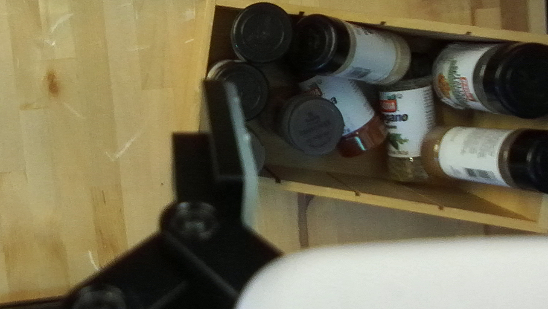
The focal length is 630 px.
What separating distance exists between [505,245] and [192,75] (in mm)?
488

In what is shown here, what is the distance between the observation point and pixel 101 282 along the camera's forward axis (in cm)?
10.7

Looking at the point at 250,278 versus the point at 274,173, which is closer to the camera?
the point at 250,278

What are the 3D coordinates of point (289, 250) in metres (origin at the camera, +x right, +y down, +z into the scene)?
(0.012, 0.089, 0.619)

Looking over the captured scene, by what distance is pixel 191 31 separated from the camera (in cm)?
56.4

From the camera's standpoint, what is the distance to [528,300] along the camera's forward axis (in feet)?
0.294

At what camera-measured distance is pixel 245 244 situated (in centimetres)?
11.0

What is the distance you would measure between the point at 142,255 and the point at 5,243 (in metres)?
0.498

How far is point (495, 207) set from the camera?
1.817 feet

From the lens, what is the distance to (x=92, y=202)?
56.9 cm

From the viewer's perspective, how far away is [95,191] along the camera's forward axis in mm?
568

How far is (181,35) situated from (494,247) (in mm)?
490

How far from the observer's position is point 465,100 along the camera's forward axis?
54.4 centimetres

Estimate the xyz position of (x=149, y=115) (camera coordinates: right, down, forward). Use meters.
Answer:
(-0.113, -0.035, 0.568)

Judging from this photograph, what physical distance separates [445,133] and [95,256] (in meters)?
0.323

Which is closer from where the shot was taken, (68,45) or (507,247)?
(507,247)

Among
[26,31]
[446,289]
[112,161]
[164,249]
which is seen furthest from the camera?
[112,161]

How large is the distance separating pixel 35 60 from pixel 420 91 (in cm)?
33.5

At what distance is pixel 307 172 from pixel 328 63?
129 mm

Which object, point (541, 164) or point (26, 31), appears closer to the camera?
point (541, 164)

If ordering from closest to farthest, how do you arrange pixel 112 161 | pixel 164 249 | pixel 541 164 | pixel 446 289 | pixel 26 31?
pixel 446 289
pixel 164 249
pixel 541 164
pixel 26 31
pixel 112 161

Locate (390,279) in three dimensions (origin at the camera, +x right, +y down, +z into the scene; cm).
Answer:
(1.5, 1.7, 9.3)

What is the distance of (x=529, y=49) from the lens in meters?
0.488
